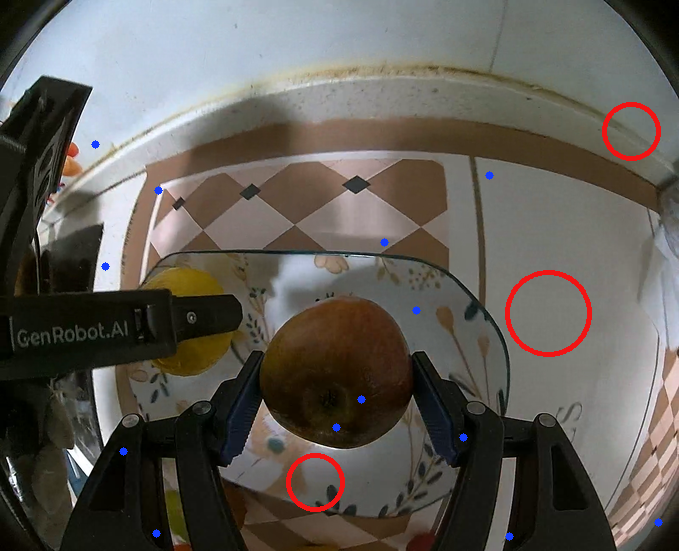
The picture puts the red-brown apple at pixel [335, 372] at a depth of 0.080 meters.
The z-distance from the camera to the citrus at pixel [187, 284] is 0.121 meters.
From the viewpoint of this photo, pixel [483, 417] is 0.063 meters away.
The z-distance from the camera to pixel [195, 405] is 0.069 meters.
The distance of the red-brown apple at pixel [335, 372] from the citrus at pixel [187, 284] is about 0.093 meters.
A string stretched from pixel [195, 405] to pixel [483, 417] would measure 0.090 meters.
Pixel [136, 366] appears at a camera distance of 0.168 meters.
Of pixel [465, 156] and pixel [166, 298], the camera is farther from pixel [465, 156].
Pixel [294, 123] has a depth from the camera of 0.183 meters.
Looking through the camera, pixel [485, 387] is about 0.117 meters away.
